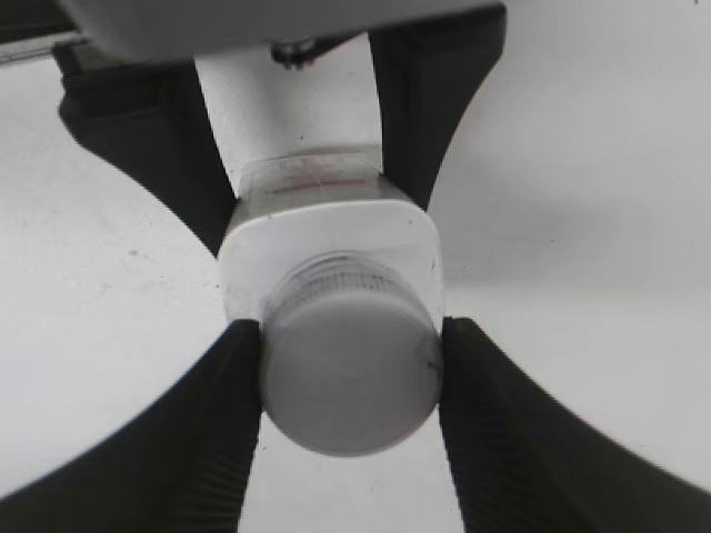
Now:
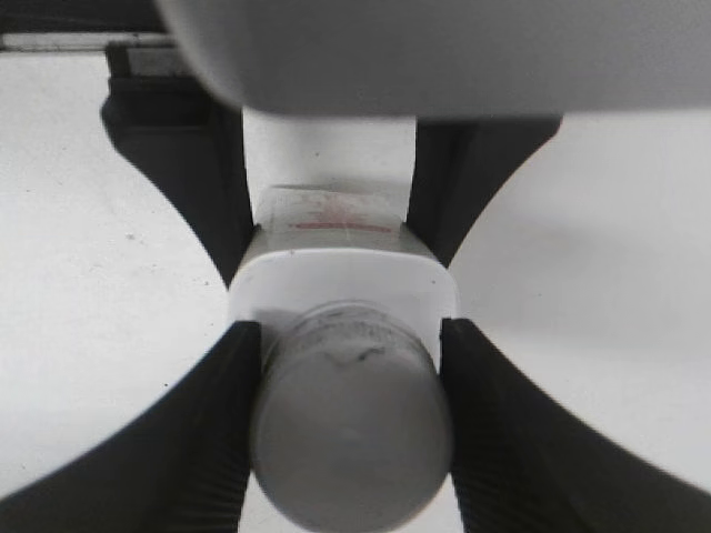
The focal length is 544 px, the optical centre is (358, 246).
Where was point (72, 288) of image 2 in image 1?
[87, 312]
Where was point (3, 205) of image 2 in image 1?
[5, 243]
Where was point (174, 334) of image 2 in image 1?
[195, 341]
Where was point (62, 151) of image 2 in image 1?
[51, 179]
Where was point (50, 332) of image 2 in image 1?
[75, 359]
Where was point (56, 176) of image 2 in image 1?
[49, 205]
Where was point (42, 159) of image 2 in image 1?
[33, 191]
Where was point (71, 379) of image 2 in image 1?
[104, 401]
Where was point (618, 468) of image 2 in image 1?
on the gripper
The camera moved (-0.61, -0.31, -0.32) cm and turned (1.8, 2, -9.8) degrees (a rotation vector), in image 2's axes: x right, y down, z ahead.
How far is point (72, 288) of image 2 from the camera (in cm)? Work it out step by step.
In image 1: (87, 312)
Lens distortion: small
With the camera's turn undone = (87, 312) rotated by (-1.8, -2, 9.8) degrees = (53, 281)
Disparity in x = 53 - 72 = -19 px
Pixels from centre = 53 - 358 = -305 px
Depth = (focal length * move right - pixels from centre * move ahead) / disparity = (544 * (-0.61) - (-305) * (-0.32)) / (-19) = (-331.84 - 97.6) / (-19) = -429.44 / (-19) = 22.6 cm
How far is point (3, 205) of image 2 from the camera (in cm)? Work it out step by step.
In image 1: (5, 243)
Lens distortion: small
With the camera's turn undone = (5, 243) rotated by (-1.8, -2, 9.8) degrees = (-18, 197)
Disparity in x = -18 - 3 = -21 px
Pixels from centre = -18 - 358 = -376 px
Depth = (focal length * move right - pixels from centre * move ahead) / disparity = (544 * (-0.61) - (-376) * (-0.32)) / (-21) = (-331.84 - 120.32) / (-21) = -452.16 / (-21) = 21.5 cm
